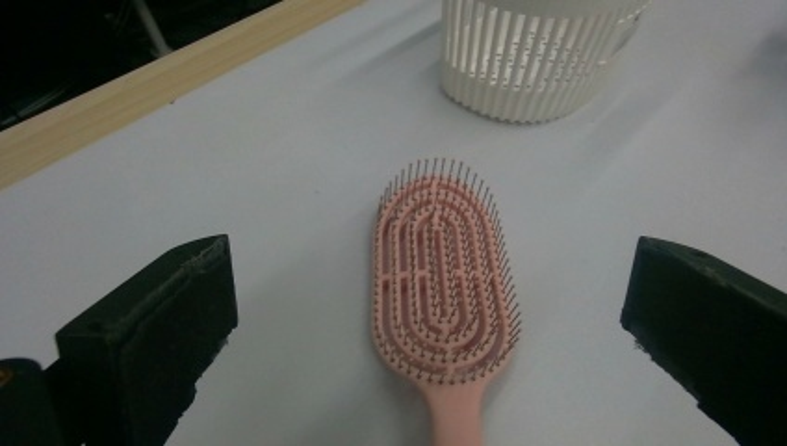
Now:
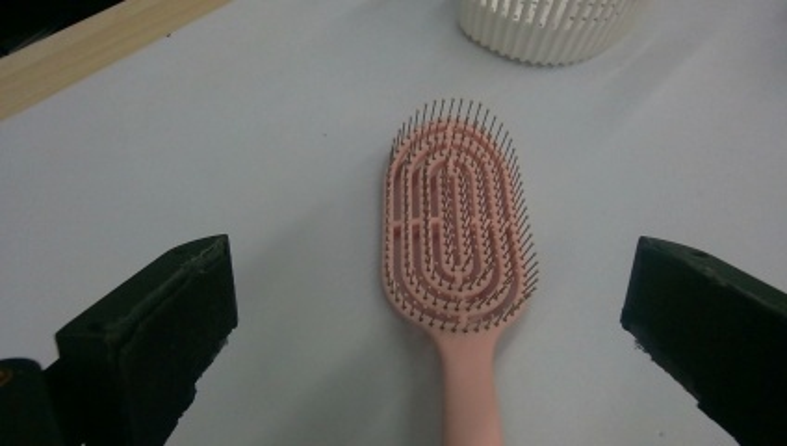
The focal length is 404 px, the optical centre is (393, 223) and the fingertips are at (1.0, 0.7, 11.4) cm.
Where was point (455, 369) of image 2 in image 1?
[443, 421]
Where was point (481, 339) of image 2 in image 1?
[468, 390]
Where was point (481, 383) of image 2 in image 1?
[469, 436]
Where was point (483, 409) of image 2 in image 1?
out of view
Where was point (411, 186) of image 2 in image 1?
[398, 241]
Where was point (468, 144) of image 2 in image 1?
[452, 199]
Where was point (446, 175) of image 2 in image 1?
[431, 229]
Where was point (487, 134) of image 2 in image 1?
[469, 190]
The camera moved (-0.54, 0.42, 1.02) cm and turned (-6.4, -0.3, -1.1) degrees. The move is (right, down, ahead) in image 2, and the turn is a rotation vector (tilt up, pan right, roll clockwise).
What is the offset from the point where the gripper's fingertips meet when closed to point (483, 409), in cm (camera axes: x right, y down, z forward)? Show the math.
Match in image 1: out of view, so can't triangulate
Depth ≈ 15.6 cm
Right of the camera = (x - centre x) * depth / focal length = (483 - 393) * 15.6 / 404 = 3.5 cm
Down from the camera = (y - centre y) * depth / focal length = (409 - 223) * 15.6 / 404 = 7.2 cm
From the fingertips = (right, down, depth) - fingertips = (3.5, 7.2, 15.6) - (1.0, 0.7, 11.4) = (2.5, 6.5, 4.2) cm
Between the fingers? no
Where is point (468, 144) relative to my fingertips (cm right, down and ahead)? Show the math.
Match in image 1: (452, 199)
Lens distortion: small
Without the rotation = (452, 199) rotated by (6.4, 0.3, 1.1) degrees = (456, 154)
Parallax in x = 456 - 468 = -12 px
Pixels from centre = 456 - 393 = 63 px
Depth = (focal length * move right - pixels from centre * move ahead) / parallax = (404 * (-0.54) - 63 * 1.02) / (-12) = (-218.16 - 64.26) / (-12) = -282.42 / (-12) = 23.5 cm
Right of the camera = (x - centre x) * depth / focal length = (468 - 393) * 23.5 / 404 = 4.4 cm
Down from the camera = (y - centre y) * depth / focal length = (144 - 223) * 23.5 / 404 = -4.6 cm
From the fingertips = (right, down, depth) - fingertips = (4.4, -4.6, 23.5) - (1.0, 0.7, 11.4) = (3.4, -5.3, 12.1) cm
Between the fingers? no
